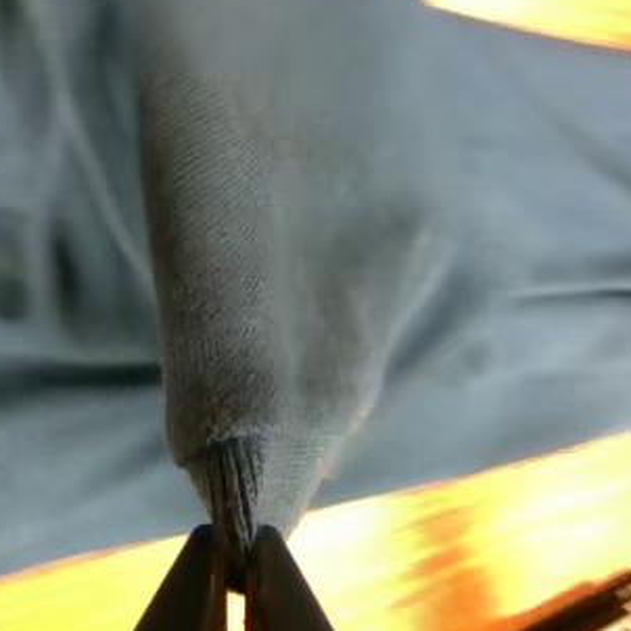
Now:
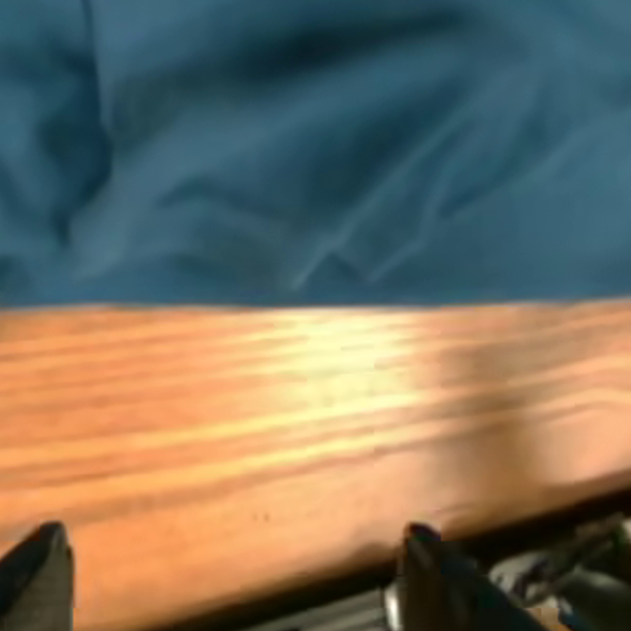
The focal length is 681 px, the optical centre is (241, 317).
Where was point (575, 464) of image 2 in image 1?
[522, 596]
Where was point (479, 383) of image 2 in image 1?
[429, 547]
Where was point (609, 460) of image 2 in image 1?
[550, 588]
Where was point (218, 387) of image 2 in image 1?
hidden
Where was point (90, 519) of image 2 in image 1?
out of view
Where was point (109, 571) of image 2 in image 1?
out of view
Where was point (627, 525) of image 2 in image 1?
out of view
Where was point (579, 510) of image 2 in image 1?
out of view
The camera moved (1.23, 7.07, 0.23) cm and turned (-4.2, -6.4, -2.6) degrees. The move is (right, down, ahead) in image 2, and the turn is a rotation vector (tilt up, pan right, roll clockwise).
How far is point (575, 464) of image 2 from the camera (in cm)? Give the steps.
In image 1: (522, 596)
Lens distortion: small
Without the rotation = (522, 596) rotated by (4.2, 6.4, 2.6) degrees = (594, 567)
Shift in y = 567 - 464 = 103 px
Pixels from centre = 567 - 317 = 250 px
Depth = (focal length · move down - pixels from centre · move ahead) / shift = (681 · 7.07 - 250 · 0.23) / 103 = (4814.67 - 57.5) / 103 = 4757.17 / 103 = 46.2 cm
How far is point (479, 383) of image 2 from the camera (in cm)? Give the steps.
In image 1: (429, 547)
Lens distortion: small
Without the rotation = (429, 547) rotated by (4.2, 6.4, 2.6) degrees = (499, 510)
Shift in y = 510 - 383 = 127 px
Pixels from centre = 510 - 317 = 193 px
Depth = (focal length · move down - pixels from centre · move ahead) / shift = (681 · 7.07 - 193 · 0.23) / 127 = (4814.67 - 44.39) / 127 = 4770.28 / 127 = 37.6 cm
